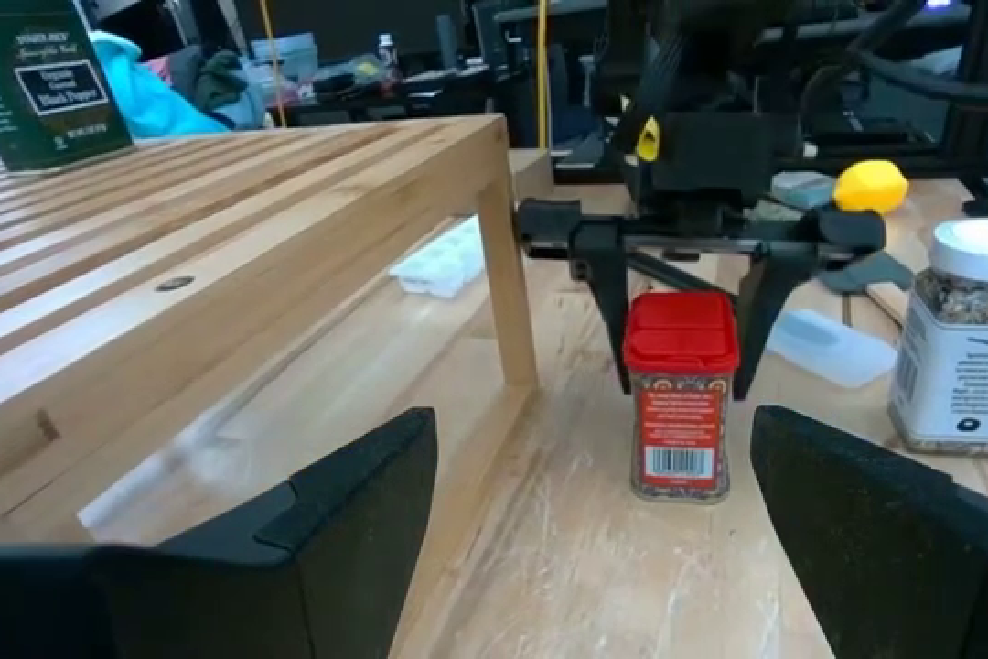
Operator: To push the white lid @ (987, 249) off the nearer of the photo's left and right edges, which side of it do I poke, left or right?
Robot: Left
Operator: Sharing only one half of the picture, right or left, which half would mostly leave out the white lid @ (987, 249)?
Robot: Left
